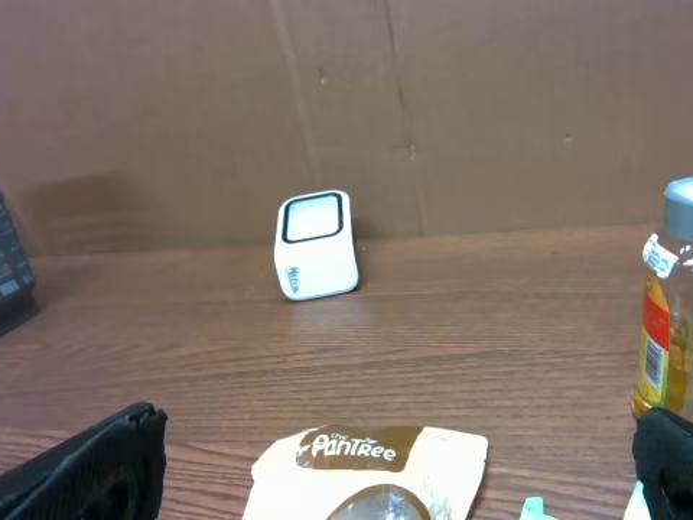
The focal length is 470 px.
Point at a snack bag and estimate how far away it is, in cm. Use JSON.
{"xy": [337, 474], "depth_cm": 27.0}
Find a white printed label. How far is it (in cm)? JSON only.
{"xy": [661, 259], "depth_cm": 25.0}
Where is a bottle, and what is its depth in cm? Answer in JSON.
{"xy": [690, 250], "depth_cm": 24.1}
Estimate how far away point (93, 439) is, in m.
0.07
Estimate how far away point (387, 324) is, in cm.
46.8
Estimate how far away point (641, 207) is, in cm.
57.1
